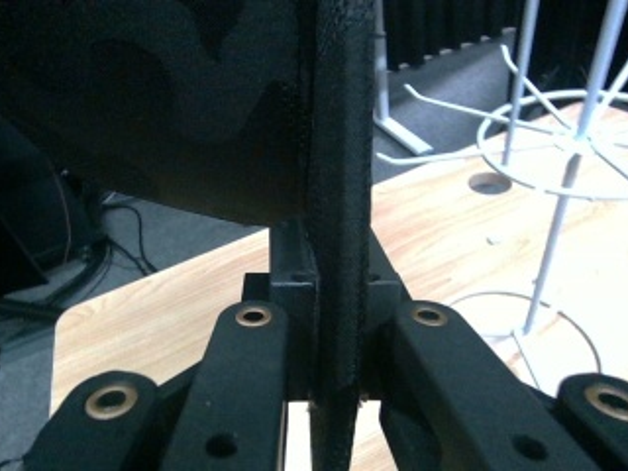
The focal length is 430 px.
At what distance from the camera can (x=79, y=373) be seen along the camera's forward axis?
403mm

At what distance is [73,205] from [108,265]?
0.24 meters

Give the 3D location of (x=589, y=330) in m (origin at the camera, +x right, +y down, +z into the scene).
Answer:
(0.228, 0.079, 0.373)

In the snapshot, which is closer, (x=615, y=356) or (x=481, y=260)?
(x=615, y=356)

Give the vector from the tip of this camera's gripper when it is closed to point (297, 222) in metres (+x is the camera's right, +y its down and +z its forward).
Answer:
(-0.005, -0.010, 0.004)

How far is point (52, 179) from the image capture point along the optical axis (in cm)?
121.7

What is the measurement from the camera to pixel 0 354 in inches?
46.14

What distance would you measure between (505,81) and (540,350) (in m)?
1.91

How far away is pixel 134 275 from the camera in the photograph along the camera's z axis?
1.35 metres

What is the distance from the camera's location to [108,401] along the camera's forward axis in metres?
0.06

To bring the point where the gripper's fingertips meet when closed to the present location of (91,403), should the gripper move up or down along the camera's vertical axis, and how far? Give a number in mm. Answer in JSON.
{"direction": "down", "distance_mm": 17}

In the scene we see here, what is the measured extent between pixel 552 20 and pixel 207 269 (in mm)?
1400

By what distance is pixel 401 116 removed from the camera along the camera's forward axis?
186.9 cm

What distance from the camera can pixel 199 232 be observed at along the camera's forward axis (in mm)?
1503

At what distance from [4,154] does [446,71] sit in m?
1.93

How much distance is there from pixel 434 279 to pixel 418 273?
0.054 feet

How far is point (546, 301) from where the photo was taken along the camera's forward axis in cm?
39.7

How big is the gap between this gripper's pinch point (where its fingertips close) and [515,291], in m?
0.35

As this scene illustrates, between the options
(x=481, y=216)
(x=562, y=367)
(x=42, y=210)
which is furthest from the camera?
(x=42, y=210)

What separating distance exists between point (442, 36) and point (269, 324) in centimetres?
237.3

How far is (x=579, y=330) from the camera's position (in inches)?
14.76

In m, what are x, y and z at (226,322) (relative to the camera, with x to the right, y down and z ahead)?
(-0.015, 0.015, 0.074)

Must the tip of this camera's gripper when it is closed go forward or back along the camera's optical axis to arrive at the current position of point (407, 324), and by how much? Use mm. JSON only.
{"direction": "back", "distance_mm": 38}

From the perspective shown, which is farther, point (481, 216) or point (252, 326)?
point (481, 216)

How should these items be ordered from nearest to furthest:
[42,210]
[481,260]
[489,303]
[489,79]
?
[489,303], [481,260], [42,210], [489,79]

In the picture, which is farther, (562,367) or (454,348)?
(562,367)

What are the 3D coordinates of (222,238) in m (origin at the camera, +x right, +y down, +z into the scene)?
(-0.319, 0.010, 1.461)
